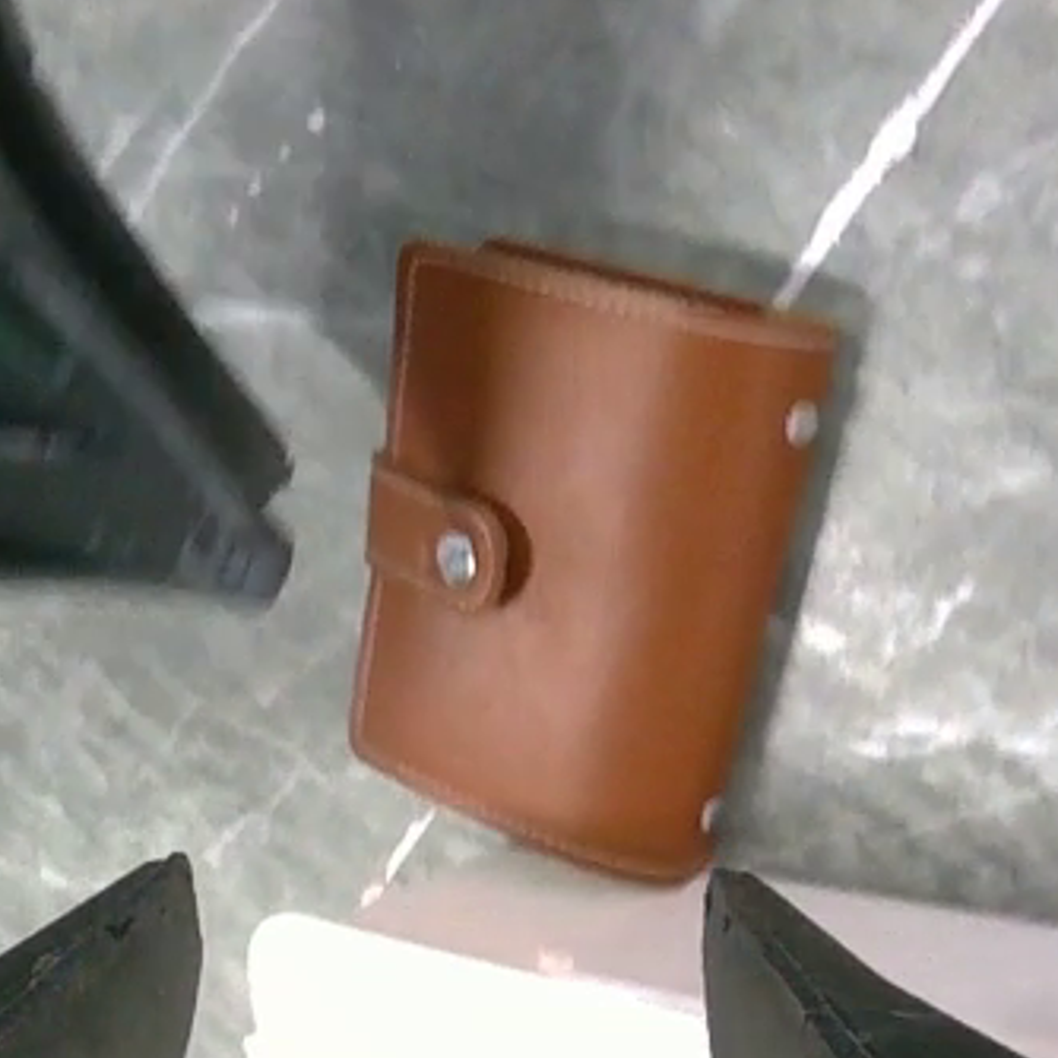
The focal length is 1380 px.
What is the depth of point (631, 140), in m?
0.235
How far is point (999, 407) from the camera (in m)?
0.214
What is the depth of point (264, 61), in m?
0.273
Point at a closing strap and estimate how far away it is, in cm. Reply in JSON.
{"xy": [438, 530], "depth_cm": 25.0}
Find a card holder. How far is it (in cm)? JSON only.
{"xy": [606, 394], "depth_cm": 22.7}
